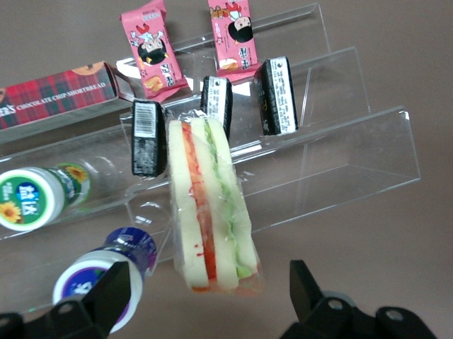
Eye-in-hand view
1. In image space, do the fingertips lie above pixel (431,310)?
Yep.
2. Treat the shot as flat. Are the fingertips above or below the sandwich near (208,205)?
Below.
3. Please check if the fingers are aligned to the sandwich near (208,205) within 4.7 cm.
Yep.
